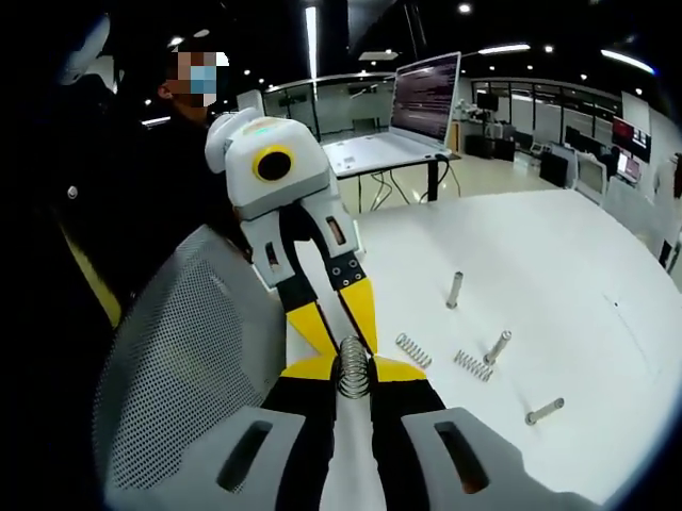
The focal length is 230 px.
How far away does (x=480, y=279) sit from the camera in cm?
32.2

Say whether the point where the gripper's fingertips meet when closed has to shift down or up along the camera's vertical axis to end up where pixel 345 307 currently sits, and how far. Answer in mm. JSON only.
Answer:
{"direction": "up", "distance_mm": 31}

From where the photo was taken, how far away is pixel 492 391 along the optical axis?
184mm

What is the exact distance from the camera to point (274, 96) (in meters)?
4.741

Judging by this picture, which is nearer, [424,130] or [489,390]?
[489,390]

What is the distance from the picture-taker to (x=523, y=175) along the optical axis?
9.941 ft

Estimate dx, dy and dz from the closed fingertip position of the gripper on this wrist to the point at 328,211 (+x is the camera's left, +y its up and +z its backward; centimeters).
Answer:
(2.0, 9.9, -4.2)

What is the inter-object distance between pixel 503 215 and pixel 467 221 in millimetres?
125

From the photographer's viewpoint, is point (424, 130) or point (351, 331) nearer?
point (351, 331)

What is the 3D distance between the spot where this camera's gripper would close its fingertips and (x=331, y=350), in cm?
1.7

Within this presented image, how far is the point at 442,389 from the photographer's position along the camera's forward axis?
8.00 inches

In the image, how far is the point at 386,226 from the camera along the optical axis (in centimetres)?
48.6

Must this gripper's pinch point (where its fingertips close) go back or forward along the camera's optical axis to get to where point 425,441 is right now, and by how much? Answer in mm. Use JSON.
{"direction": "back", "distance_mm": 81}

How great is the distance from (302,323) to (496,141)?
5.307 meters

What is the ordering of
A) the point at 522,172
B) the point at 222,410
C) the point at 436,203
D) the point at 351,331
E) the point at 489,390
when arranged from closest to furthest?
the point at 222,410 → the point at 489,390 → the point at 351,331 → the point at 436,203 → the point at 522,172

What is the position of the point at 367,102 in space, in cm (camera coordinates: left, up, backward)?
(-43.9, 410.5, -483.8)

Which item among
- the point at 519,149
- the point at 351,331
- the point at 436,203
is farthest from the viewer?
the point at 519,149

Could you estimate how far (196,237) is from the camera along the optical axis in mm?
226

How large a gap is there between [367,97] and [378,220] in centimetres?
596.2

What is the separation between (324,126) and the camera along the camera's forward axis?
5.164 metres

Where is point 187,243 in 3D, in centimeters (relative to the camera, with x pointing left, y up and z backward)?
(18.9, 1.9, -21.1)

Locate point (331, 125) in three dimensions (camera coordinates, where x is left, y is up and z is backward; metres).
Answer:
(0.480, 3.541, -5.150)

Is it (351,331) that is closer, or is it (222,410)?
(222,410)

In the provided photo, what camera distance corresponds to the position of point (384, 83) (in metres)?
4.543

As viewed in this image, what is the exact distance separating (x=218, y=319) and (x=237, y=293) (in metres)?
0.049

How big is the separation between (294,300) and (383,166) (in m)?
0.367

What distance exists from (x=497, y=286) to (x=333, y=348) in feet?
0.981
